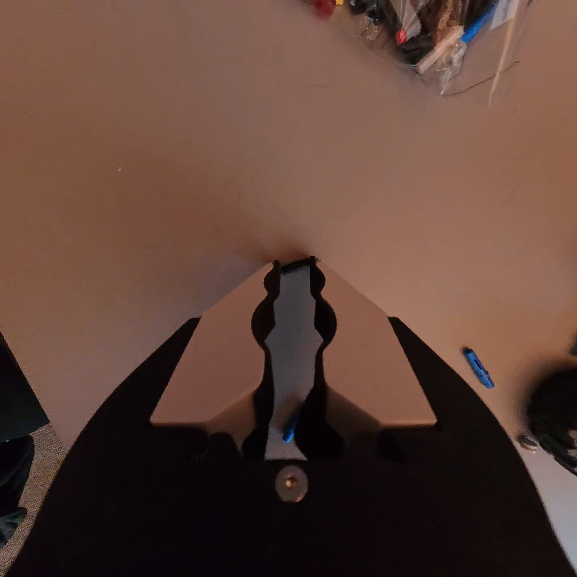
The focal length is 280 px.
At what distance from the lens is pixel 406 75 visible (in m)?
0.14

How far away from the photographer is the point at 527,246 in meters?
0.15

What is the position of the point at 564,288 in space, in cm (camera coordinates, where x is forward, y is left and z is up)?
(15.0, -15.2, 0.0)

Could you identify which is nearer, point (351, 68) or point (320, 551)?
point (320, 551)

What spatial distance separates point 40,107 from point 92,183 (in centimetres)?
4.7

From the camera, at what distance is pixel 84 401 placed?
170 millimetres

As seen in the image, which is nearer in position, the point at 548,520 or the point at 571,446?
the point at 548,520

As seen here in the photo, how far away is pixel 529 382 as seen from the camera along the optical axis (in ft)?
0.51

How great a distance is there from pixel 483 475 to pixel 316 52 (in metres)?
0.18

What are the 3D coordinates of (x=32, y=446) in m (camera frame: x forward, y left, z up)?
(0.612, 0.546, -0.338)

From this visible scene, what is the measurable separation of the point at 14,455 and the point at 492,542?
2.440 ft

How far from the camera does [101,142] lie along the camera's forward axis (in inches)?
6.06

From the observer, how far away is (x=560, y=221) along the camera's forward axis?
147mm

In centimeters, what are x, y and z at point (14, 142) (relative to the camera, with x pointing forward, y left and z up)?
(15.6, 14.8, 7.9)

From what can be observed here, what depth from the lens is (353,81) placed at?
0.14 meters

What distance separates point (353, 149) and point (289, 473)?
0.15 meters

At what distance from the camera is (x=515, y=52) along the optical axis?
0.457 feet

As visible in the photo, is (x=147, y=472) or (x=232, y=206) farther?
(x=232, y=206)

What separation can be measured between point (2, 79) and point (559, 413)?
0.34m

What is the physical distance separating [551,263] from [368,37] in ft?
0.51

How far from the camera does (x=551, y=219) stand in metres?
0.15
